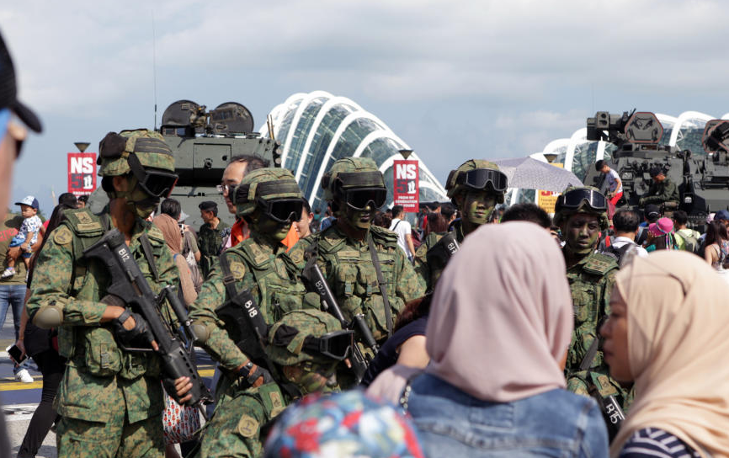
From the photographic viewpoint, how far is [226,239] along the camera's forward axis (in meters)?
8.32

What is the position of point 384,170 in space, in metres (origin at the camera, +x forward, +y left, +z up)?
(60.19, -1.30, 3.84)

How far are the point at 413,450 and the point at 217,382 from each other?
3.67 metres

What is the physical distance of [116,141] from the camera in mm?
4531

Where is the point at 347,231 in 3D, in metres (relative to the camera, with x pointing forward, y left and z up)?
(5.33, 0.10, -0.02)

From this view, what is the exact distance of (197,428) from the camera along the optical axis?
16.4 ft

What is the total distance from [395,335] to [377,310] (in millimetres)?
1922

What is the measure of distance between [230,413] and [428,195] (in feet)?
198

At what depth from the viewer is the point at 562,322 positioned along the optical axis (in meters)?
1.98

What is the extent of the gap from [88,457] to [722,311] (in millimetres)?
3241

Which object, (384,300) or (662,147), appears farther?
(662,147)

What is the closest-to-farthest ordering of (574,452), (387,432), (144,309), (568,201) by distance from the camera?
(387,432)
(574,452)
(144,309)
(568,201)

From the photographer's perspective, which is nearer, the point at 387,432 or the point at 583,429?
the point at 387,432

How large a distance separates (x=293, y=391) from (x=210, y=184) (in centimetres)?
1305

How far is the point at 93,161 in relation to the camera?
19.9 metres

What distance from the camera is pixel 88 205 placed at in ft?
39.7

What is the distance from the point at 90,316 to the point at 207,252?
788 centimetres

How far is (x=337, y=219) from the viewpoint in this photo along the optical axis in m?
5.38

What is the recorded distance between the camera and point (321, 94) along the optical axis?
63.5m

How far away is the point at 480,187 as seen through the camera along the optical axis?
5.78 meters

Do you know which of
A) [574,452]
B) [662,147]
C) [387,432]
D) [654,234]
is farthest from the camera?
[662,147]

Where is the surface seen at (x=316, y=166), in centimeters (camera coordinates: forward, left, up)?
(6065, 320, 415)

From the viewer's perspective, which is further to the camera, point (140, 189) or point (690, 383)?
point (140, 189)
